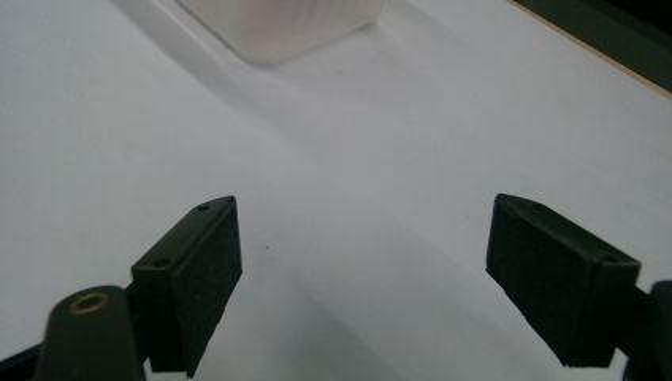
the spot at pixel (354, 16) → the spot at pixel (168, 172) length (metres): 0.17
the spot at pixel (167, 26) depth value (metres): 0.21
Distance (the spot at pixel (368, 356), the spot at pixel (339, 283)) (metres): 0.03
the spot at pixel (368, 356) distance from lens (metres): 0.14
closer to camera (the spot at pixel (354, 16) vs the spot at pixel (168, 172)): spot at pixel (168, 172)
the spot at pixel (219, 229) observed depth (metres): 0.08
